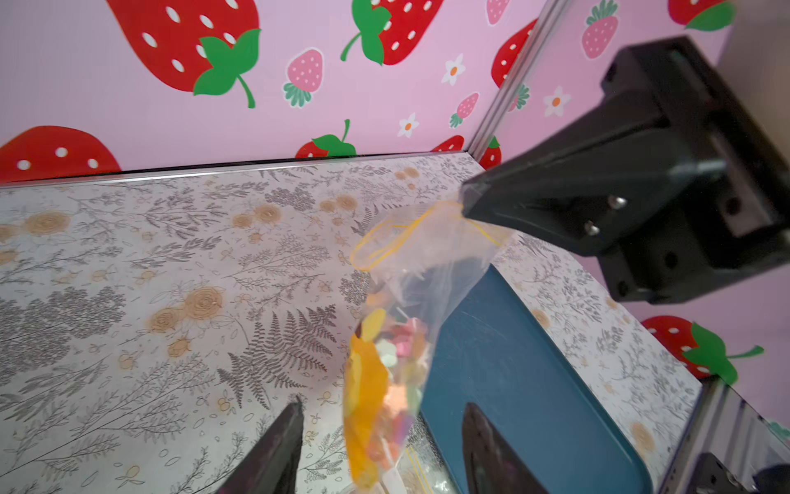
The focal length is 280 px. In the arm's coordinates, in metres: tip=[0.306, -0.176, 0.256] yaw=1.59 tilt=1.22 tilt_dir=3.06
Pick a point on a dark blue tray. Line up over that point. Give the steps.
Dark blue tray: pixel (500, 366)
Where the gripper would land: (321, 484)
Error right in the image ≈ 0.230 m
Error up in the image ≈ 0.128 m
Image right, in the arm's axes = (cos(yaw), sin(yaw)) = (cos(1.59), sin(1.59)) = (-0.019, 1.000)
Image up, in the arm's axes = (-sin(yaw), cos(yaw)) = (-1.000, -0.019)
Move = error right * image right + error up * image up = 0.230 * (-0.019, 1.000) + 0.128 * (-1.000, -0.019) = (-0.132, 0.228) m
Target = tip + move = (0.306, -0.176) + (-0.132, 0.228) = (0.174, 0.052) m
Distance to move = sqrt((-0.132)^2 + 0.228^2) = 0.263 m
Lined up before the move (within 0.02 m)? 0.263 >= 0.02, so no
